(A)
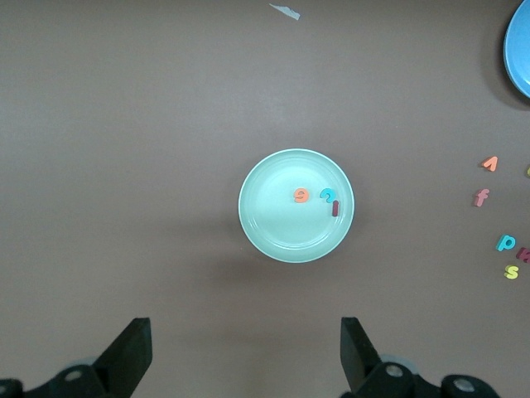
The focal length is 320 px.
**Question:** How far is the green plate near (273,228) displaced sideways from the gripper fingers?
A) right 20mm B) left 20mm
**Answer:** A

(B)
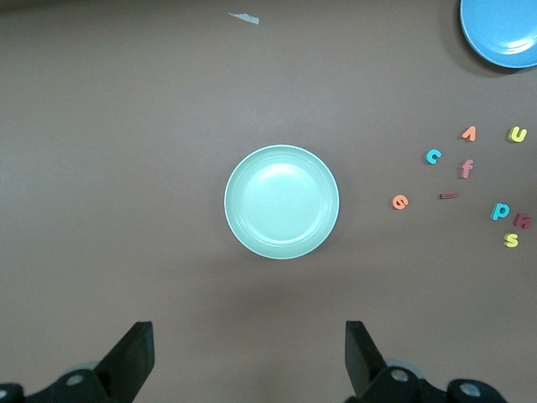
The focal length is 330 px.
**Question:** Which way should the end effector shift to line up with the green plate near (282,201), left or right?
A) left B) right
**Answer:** B

